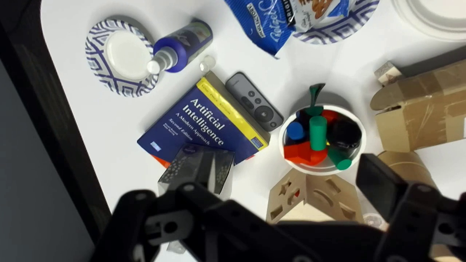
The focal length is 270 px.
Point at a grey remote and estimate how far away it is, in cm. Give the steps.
Location: (255, 102)
Opposite edges: (231, 77), (277, 127)
Size in the image = sqrt((277 - 231)^2 + (127 - 77)^2) = 68 px
True size ≈ 13.8 cm
Depth = focal length * true size / size in the image = 270 * 13.8 / 68 = 54.8 cm
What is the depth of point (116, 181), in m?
0.76
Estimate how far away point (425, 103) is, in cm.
40.2
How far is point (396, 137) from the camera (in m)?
0.46
